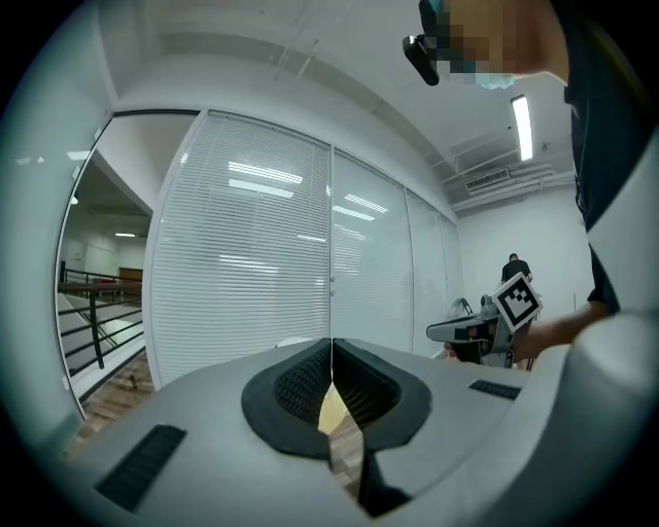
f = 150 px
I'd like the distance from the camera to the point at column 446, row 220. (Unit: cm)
~266 centimetres
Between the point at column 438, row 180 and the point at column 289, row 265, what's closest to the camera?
The point at column 289, row 265
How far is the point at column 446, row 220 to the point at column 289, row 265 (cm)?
~320 centimetres
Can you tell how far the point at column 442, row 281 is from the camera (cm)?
~219 centimetres
